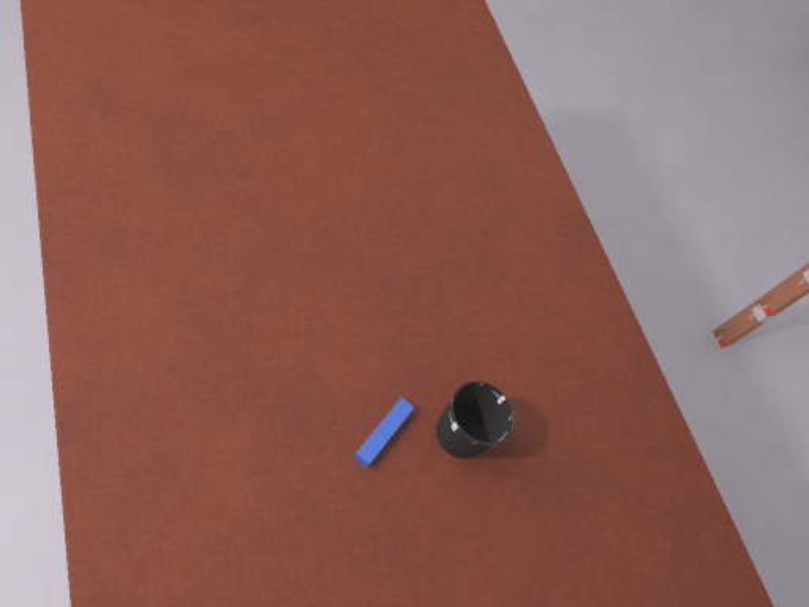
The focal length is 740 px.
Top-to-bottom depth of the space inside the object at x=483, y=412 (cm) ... 4
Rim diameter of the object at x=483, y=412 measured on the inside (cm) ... 5
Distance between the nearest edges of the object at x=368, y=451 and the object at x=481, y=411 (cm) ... 2
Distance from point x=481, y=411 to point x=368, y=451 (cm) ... 10
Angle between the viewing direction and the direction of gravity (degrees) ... 37
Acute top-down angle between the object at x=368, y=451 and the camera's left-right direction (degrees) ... 55
